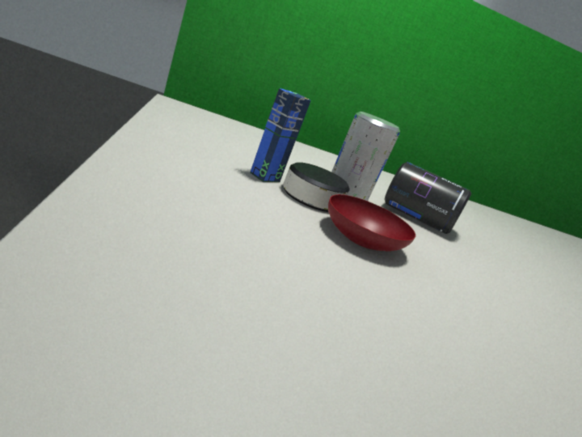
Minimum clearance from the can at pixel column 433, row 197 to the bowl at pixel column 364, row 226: 0.11m
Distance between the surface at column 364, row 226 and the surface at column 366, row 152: 0.11m
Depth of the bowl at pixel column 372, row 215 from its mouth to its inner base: 0.03m
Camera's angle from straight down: 69 deg
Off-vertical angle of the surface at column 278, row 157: 0 deg
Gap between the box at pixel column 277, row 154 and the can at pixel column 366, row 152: 0.07m
